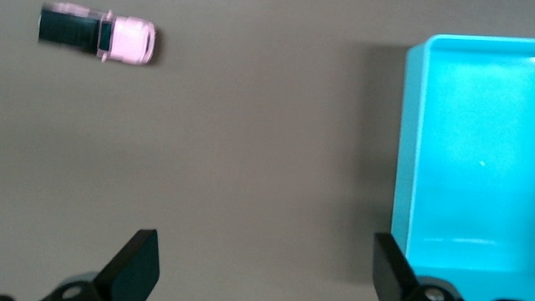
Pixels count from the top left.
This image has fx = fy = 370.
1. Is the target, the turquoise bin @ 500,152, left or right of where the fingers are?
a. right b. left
a
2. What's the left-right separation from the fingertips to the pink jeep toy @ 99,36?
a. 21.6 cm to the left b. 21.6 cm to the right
a
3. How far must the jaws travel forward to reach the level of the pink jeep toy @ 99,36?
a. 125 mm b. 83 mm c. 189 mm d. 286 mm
d
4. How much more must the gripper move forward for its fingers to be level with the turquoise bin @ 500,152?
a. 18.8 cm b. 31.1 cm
b
